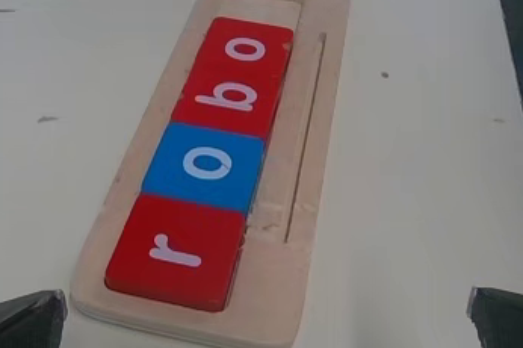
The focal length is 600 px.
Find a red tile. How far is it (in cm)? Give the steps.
Position in the image: (179, 248)
Endpoints: (119, 239), (234, 264)
Size in the image = √((234 − 119)² + (264 − 239)²) = 118 px
Physical size ≈ 3.3 cm
Depth = focal length × physical size ÷ size in the image = 600 × 3.3 ÷ 118 = 16.8 cm
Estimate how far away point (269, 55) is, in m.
0.225
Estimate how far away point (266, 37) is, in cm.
23.3
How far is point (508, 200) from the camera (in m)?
0.200
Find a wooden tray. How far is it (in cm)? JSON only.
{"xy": [259, 321], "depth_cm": 16.3}
